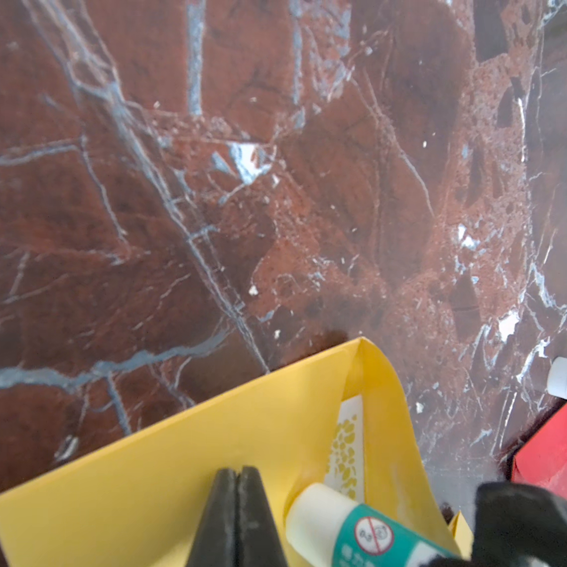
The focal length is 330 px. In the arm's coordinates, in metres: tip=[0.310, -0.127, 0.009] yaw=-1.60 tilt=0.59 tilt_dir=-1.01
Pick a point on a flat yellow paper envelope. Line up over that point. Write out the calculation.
Flat yellow paper envelope: at (174, 464)
Going straight down, the gripper lands at: (228, 474)
Error right in the image ~ -0.017 m
Error up in the image ~ 0.009 m
Image right, in the arm's axes = (cos(yaw), sin(yaw)) = (cos(-1.60), sin(-1.60)) = (-0.029, -1.000)
Image up, in the arm's axes = (-sin(yaw), cos(yaw)) = (1.000, -0.029)
Move = error right * image right + error up * image up = -0.017 * (-0.029, -1.000) + 0.009 * (1.000, -0.029) = (0.009, 0.017) m
New position = tip + move = (0.310, -0.127) + (0.009, 0.017) = (0.319, -0.110) m
Distance to move = sqrt(0.009**2 + 0.017**2) = 0.019 m
Lined up already (within 0.02 m)? 0.019 < 0.02, so yes
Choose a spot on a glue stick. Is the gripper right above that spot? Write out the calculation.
Glue stick: at (355, 536)
Going straight down, the gripper lands at: (228, 474)
Error right in the image ~ 0.023 m
Error up in the image ~ -0.008 m
Image right, in the arm's axes = (cos(yaw), sin(yaw)) = (cos(-1.60), sin(-1.60)) = (-0.029, -1.000)
Image up, in the arm's axes = (-sin(yaw), cos(yaw)) = (1.000, -0.029)
Move = error right * image right + error up * image up = 0.023 * (-0.029, -1.000) + (-0.008) * (1.000, -0.029) = (-0.009, -0.023) m
New position = tip + move = (0.310, -0.127) + (-0.009, -0.023) = (0.301, -0.150) m
Distance to move = sqrt((-0.009)**2 + (-0.023)**2) = 0.025 m
Lined up (within 0.02 m)? 0.025 >= 0.02, so no
